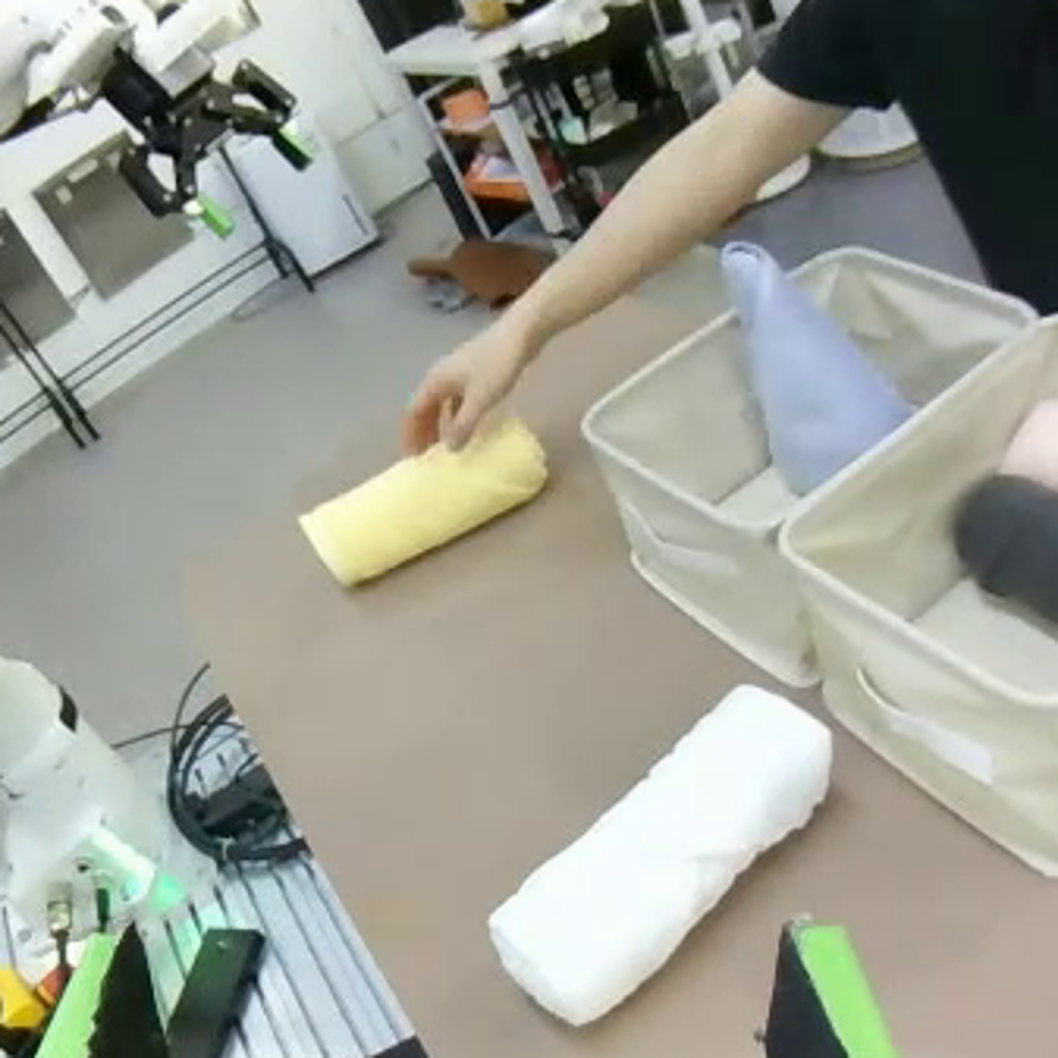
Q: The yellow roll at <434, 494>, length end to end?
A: 8.3 inches
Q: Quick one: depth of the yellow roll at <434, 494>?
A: 38.2 inches
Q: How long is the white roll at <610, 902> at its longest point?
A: 8.6 inches
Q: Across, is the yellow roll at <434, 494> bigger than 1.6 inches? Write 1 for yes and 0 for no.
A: 1
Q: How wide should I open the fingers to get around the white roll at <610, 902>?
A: 3.1 inches
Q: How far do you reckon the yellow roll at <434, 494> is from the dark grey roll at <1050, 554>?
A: 20.2 inches
